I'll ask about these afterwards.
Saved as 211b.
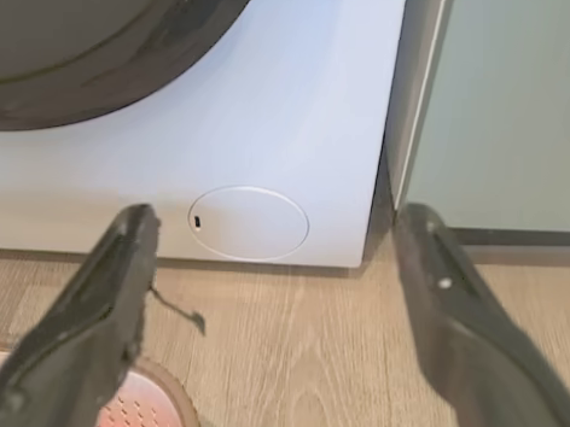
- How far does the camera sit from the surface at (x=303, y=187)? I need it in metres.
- 0.518 m
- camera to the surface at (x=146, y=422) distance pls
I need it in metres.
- 0.449 m
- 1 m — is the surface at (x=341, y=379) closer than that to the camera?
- yes
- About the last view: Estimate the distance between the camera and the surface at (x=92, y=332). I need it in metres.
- 0.084 m
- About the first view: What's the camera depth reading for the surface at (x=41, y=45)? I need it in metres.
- 0.371 m
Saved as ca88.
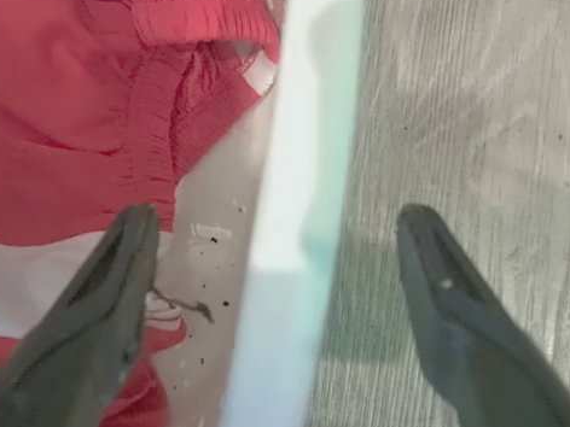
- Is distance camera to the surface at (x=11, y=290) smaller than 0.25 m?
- yes
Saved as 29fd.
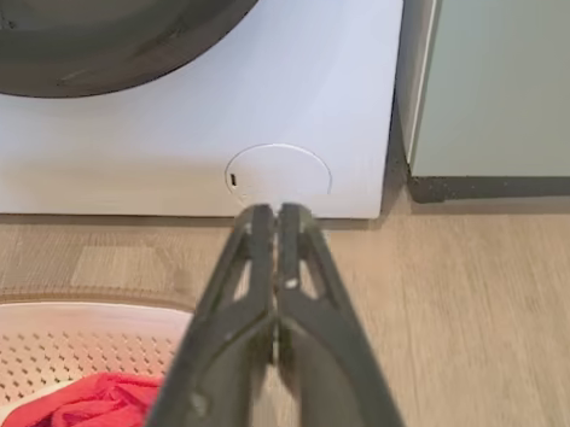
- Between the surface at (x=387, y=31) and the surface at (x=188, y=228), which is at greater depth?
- the surface at (x=188, y=228)
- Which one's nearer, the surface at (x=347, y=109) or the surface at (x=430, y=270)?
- the surface at (x=347, y=109)
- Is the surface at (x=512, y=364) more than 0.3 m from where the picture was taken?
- yes
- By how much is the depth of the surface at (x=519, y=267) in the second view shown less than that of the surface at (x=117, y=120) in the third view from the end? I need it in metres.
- 0.230 m
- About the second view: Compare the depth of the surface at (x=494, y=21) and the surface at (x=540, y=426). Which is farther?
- the surface at (x=494, y=21)
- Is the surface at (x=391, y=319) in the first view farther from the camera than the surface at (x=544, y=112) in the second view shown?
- yes
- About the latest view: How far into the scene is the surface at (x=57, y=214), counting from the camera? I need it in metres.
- 0.698 m
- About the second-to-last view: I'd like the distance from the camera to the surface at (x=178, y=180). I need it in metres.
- 0.223 m
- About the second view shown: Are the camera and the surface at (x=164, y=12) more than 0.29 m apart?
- no
